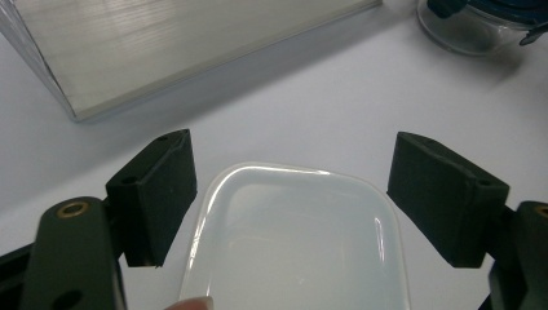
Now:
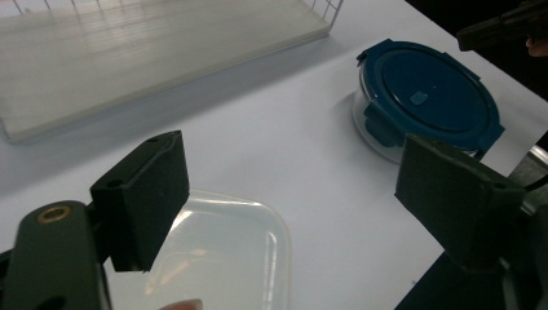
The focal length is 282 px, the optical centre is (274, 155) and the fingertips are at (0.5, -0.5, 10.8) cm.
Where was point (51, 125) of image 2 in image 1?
[113, 103]
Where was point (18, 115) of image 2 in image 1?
[82, 92]
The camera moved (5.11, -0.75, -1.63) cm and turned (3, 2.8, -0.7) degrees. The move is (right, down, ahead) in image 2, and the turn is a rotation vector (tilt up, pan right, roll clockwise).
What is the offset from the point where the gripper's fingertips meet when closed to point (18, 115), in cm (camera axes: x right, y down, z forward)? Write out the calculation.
In image 1: (82, 92)
Lens distortion: small
With the camera's turn undone = (82, 92) rotated by (-3, -2.8, 0.7) degrees = (64, 103)
Shift in x = 64 − 18 = 46 px
Pixels from centre = 64 − 274 = -210 px
Depth = (focal length × move right − pixels from centre × move ahead) / shift = (282 × 5.11 − (-210) × (-1.63)) / 46 = (1441.02 − 342.3) / 46 = 1098.72 / 46 = 23.9 cm
Right of the camera ≈ -21.9 cm
Down from the camera ≈ -3.4 cm
Offset = (right, down, depth) − fingertips = (-21.9, -3.4, 23.9) − (0.5, -0.5, 10.8) = (-22.4, -2.9, 13.1) cm
Between the fingers? no
